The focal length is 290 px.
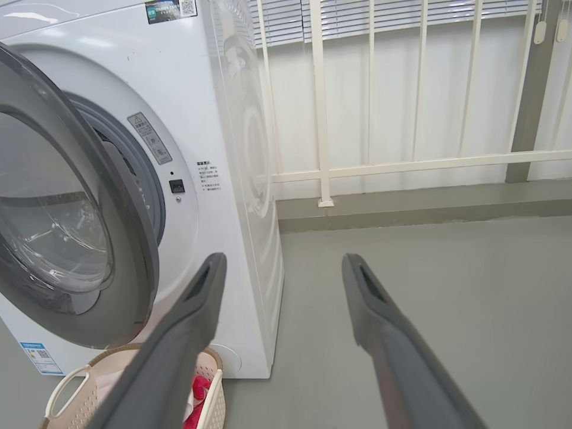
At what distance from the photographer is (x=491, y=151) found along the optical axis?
126.0cm

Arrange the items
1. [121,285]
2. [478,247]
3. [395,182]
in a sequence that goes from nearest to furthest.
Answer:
[121,285]
[478,247]
[395,182]

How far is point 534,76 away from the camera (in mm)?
1138

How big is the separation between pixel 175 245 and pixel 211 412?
28.1 centimetres

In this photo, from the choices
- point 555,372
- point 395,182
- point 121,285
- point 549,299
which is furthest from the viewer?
point 395,182

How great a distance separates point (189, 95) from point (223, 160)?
98mm

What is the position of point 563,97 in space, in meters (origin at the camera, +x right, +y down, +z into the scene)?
(1.082, -0.456, 1.122)

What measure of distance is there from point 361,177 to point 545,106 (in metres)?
0.789

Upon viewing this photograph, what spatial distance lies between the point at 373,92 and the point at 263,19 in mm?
502

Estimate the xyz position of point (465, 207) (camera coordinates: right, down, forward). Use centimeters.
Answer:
(72.1, -3.0, 119.3)

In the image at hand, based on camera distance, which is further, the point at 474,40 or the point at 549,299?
the point at 474,40

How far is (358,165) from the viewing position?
128.5 cm

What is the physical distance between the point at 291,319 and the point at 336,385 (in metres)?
0.215

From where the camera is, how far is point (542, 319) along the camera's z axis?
2.277 ft

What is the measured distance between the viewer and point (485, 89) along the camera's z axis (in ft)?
3.835

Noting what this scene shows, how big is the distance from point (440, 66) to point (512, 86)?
311 mm

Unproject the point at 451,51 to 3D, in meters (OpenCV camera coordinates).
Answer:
(0.636, -0.626, 1.116)

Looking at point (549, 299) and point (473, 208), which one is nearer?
point (549, 299)

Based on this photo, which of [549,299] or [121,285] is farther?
[549,299]

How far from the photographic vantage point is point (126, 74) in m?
0.378

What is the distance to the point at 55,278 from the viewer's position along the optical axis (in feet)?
1.619

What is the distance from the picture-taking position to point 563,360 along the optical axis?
59.1 centimetres

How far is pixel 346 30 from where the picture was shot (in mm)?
1075
